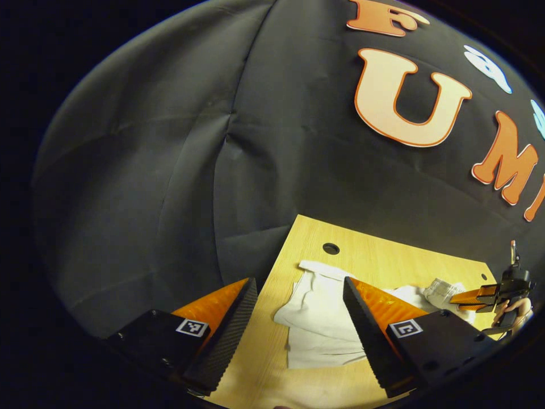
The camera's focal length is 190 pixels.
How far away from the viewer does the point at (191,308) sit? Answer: 0.091 m
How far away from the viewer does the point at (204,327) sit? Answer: 0.066 m
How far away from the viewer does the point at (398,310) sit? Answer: 0.070 m
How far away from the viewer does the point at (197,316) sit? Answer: 0.082 m
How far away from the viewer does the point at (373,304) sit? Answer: 0.085 m
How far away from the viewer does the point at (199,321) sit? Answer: 0.077 m
